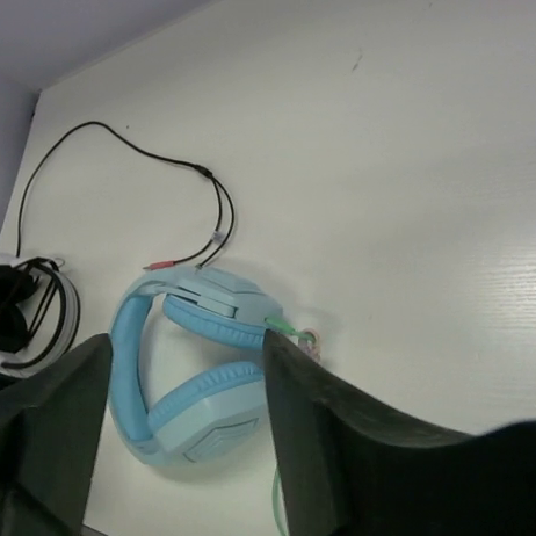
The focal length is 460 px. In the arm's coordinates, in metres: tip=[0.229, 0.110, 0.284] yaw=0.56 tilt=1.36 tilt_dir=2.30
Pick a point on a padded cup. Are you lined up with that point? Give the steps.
Padded cup: pixel (236, 374)
Where the gripper would land if lowered vertically: (413, 423)
Gap right in the image ≈ -0.106 m
Gap up in the image ≈ 0.040 m
Image right, in the arm's axes = (cos(yaw), sin(yaw)) = (cos(0.56), sin(0.56)) = (0.847, 0.531)
Image up, in the arm's axes = (-sin(yaw), cos(yaw)) = (-0.531, 0.847)
Move = gap right * image right + gap up * image up = -0.106 * (0.847, 0.531) + 0.040 * (-0.531, 0.847) = (-0.111, -0.022) m
Target = tip + move = (0.229, 0.110) + (-0.111, -0.022) = (0.118, 0.088) m
Length of the move = sqrt((-0.111)^2 + (-0.022)^2) = 0.113 m
Lined up (within 0.02 m)? 0.113 >= 0.02, so no
